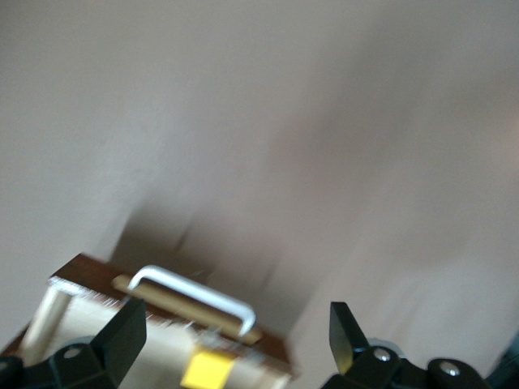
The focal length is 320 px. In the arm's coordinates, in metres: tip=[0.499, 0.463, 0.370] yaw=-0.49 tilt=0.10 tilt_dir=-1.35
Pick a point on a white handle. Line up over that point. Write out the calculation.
White handle: at (177, 283)
Spot straight below the gripper: (238, 188)
Gap right in the picture ≈ -0.082 m
Gap up in the picture ≈ -0.098 m
Picture right, in the arm's axes = (cos(yaw), sin(yaw)) = (cos(-0.49), sin(-0.49)) = (0.882, -0.471)
Picture up, in the arm's axes = (-sin(yaw), cos(yaw)) = (0.471, 0.882)
Move = gap right * picture right + gap up * picture up = -0.082 * (0.882, -0.471) + (-0.098) * (0.471, 0.882) = (-0.118, -0.048) m
Target = tip + move = (0.499, 0.463) + (-0.118, -0.048) = (0.381, 0.415) m
Distance to move = sqrt((-0.118)^2 + (-0.048)^2) = 0.127 m
Lined up before moving (within 0.02 m)? 0.127 >= 0.02, so no
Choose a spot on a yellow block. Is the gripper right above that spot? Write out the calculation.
Yellow block: at (209, 366)
Spot straight below the gripper: (238, 188)
Gap right in the picture ≈ -0.041 m
Gap up in the picture ≈ -0.195 m
Picture right, in the arm's axes = (cos(yaw), sin(yaw)) = (cos(-0.49), sin(-0.49)) = (0.882, -0.471)
Picture up, in the arm's axes = (-sin(yaw), cos(yaw)) = (0.471, 0.882)
Move = gap right * picture right + gap up * picture up = -0.041 * (0.882, -0.471) + (-0.195) * (0.471, 0.882) = (-0.128, -0.153) m
Target = tip + move = (0.499, 0.463) + (-0.128, -0.153) = (0.371, 0.310) m
Distance to move = sqrt((-0.128)^2 + (-0.153)^2) = 0.199 m
Lined up (within 0.02 m)? 0.199 >= 0.02, so no
